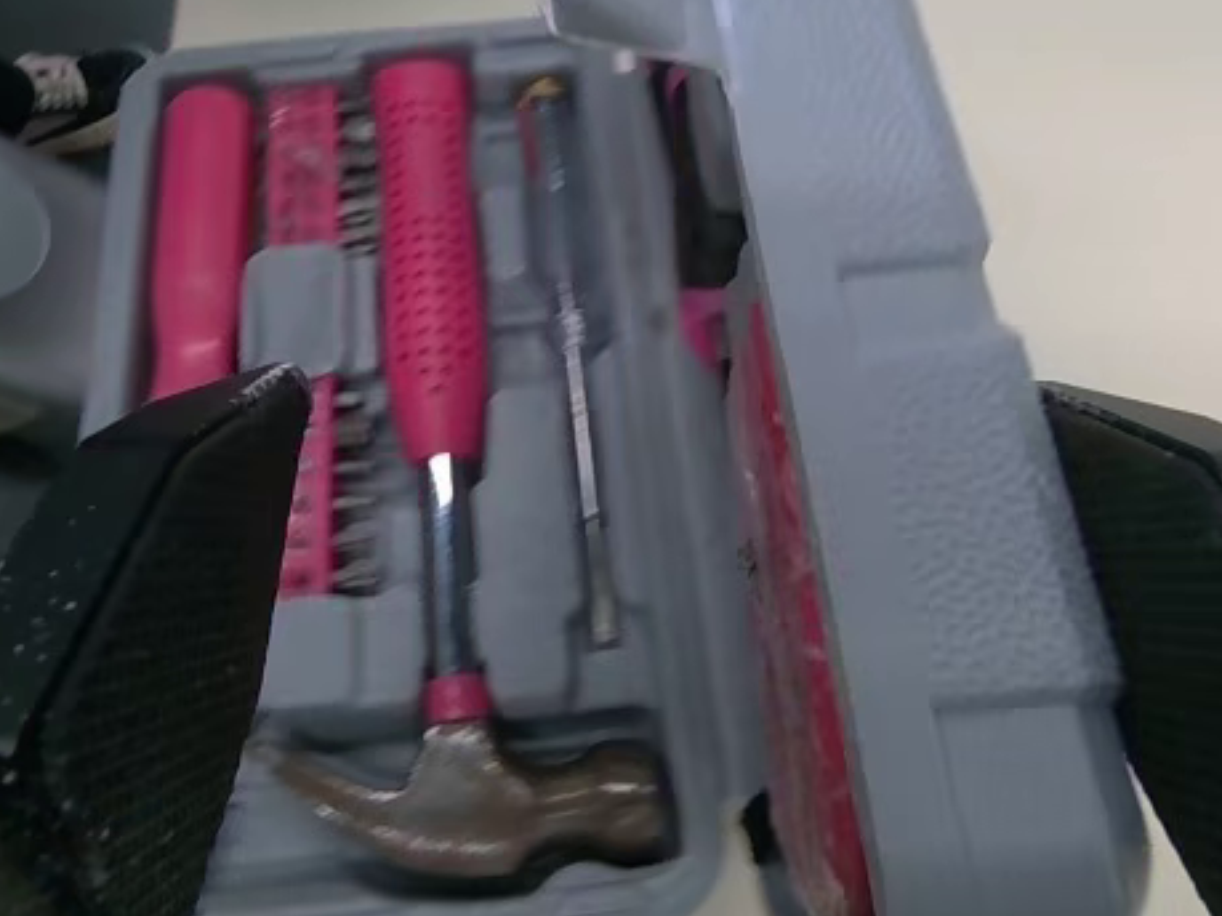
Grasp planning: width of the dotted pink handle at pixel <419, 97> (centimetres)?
2 centimetres
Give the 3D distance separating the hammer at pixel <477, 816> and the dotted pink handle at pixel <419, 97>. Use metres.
0.16 metres
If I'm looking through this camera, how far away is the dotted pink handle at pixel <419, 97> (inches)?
10 inches
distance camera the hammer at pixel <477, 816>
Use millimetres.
189 millimetres
